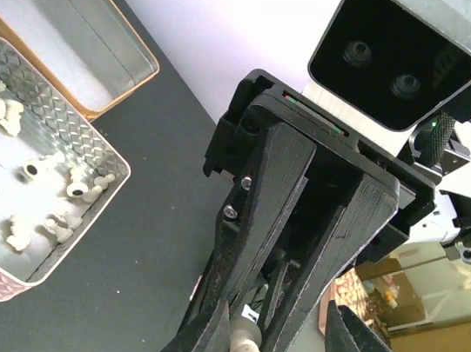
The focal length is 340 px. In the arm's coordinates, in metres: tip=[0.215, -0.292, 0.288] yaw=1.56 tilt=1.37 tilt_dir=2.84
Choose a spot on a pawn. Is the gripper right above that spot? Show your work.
Pawn: pixel (63, 233)
Spot straight below the gripper: (249, 331)
Offset right in the picture: about 0.011 m (measured parallel to the ground, though from here the point appears left of the landing spot)
Offset up in the picture: about 0.161 m
Picture right, in the arm's axes = (cos(yaw), sin(yaw)) = (cos(1.56), sin(1.56)) = (0.011, 1.000)
Picture up, in the arm's axes = (-sin(yaw), cos(yaw)) = (-1.000, 0.011)
Move = offset right * picture right + offset up * picture up = 0.011 * (0.011, 1.000) + 0.161 * (-1.000, 0.011) = (-0.161, 0.013) m
New position = tip + move = (0.215, -0.292) + (-0.161, 0.013) = (0.054, -0.279) m
Length of the move = sqrt((-0.161)^2 + 0.013^2) = 0.162 m
Lined up (within 0.02 m)? 0.162 >= 0.02, so no
